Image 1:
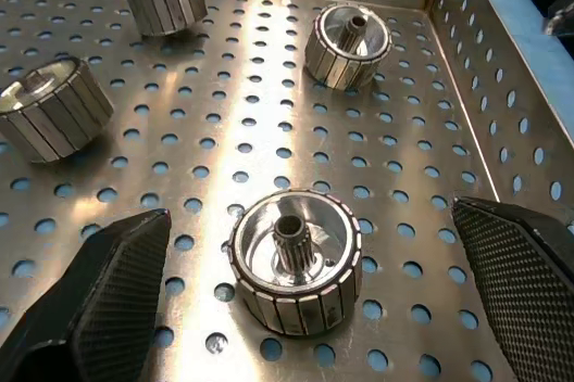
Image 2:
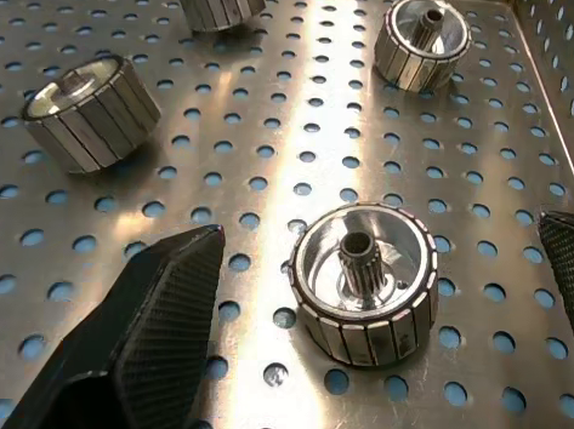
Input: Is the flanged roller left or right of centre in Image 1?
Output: Left
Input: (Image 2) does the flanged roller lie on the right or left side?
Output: Left
